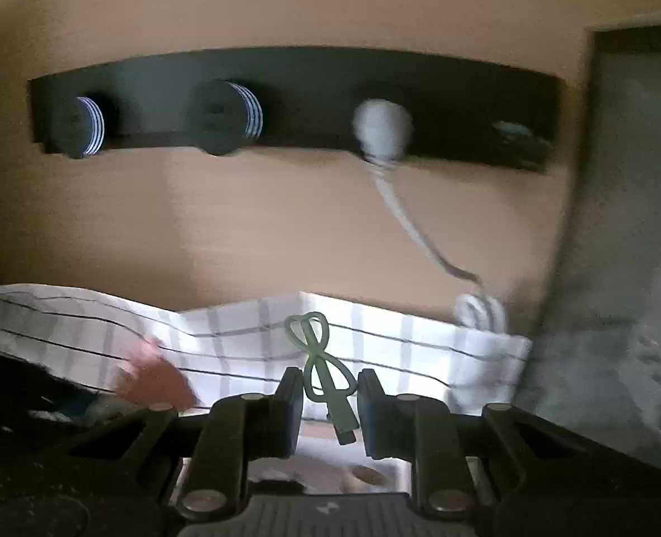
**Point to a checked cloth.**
column 238, row 339

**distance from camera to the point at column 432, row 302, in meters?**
about 0.388 meters

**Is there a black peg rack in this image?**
yes

